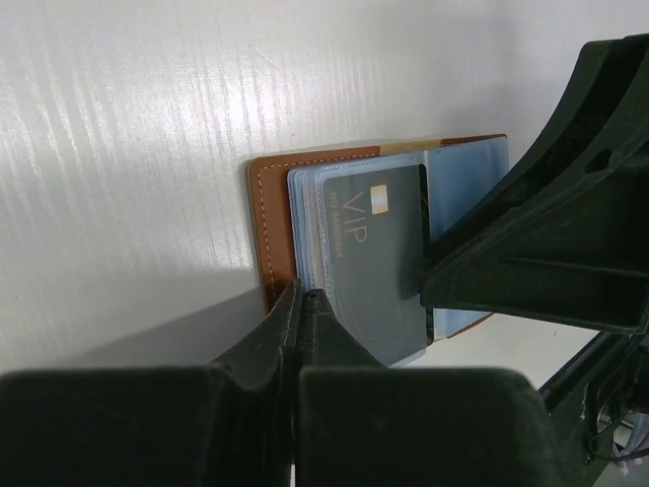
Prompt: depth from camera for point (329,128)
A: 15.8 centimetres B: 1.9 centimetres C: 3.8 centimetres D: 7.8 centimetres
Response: A

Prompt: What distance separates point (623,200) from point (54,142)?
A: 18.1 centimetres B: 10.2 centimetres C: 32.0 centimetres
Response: A

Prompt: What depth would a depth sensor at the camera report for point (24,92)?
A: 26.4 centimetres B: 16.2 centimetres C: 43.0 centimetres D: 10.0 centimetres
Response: D

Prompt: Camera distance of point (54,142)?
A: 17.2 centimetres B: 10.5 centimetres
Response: B

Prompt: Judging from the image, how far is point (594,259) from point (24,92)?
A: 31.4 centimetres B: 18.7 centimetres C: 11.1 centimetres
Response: B

